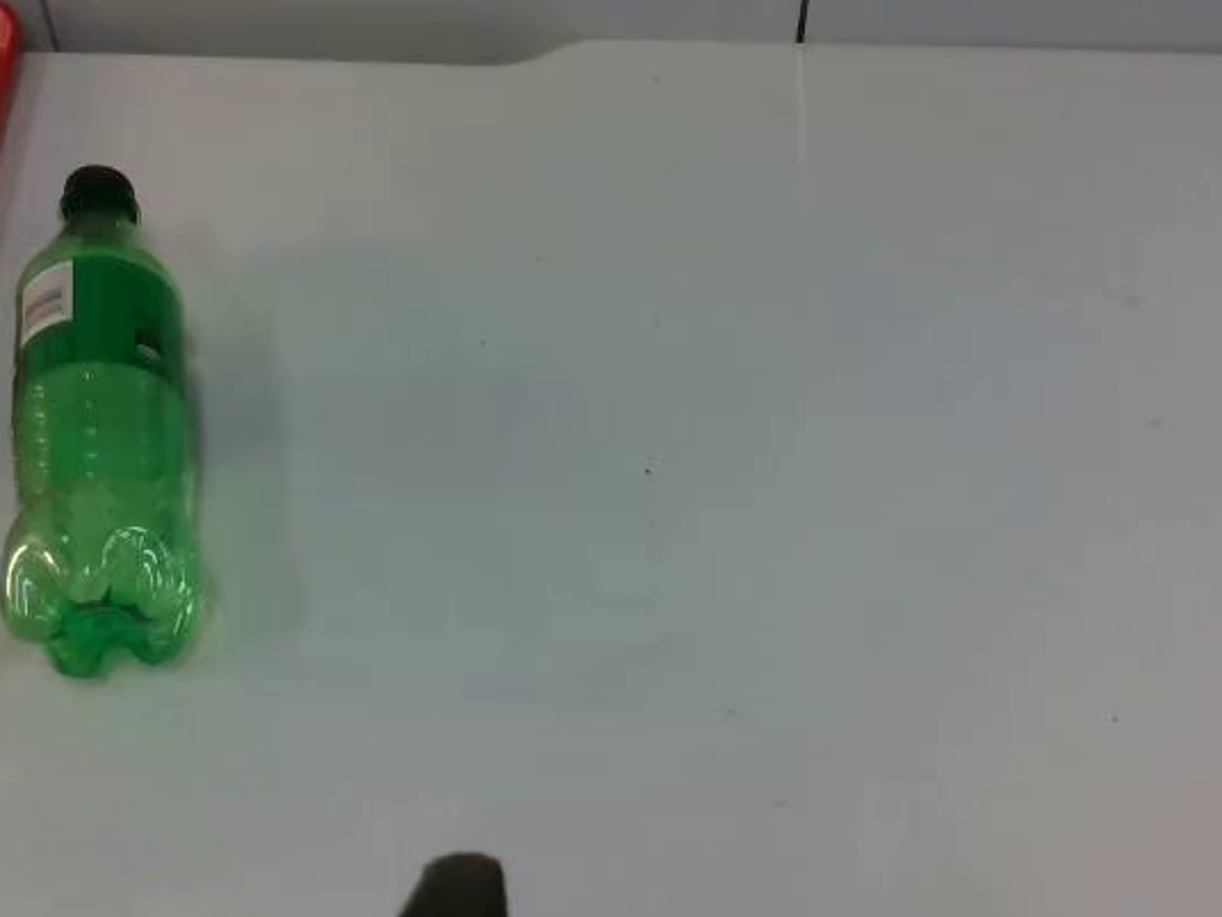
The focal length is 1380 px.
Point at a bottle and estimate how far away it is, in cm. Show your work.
Location: (99, 578)
Edge pixels: (14, 422), (192, 422)
Size in pixels = 192 − 14 = 178 px
True size ≈ 5.9 cm
Depth = focal length × true size / size in pixels = 1380 × 5.9 / 178 = 45.7 cm
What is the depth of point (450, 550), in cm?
50.6
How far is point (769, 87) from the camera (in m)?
0.699
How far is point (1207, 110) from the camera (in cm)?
68.8
